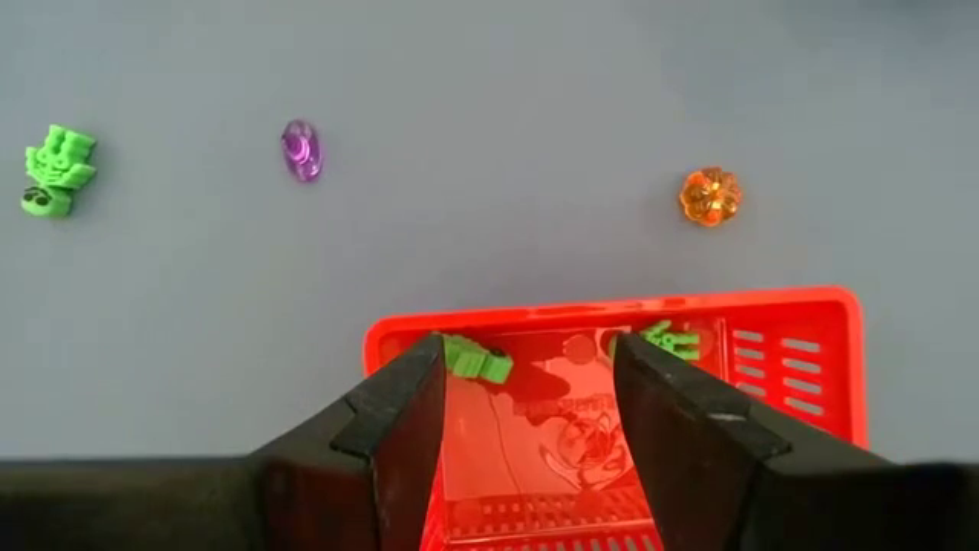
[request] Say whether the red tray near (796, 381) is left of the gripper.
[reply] No.
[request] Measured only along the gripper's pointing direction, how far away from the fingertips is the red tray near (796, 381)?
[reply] Looking down the gripper's axis, the fingertips are behind the red tray near (796, 381) by 2.1 in.
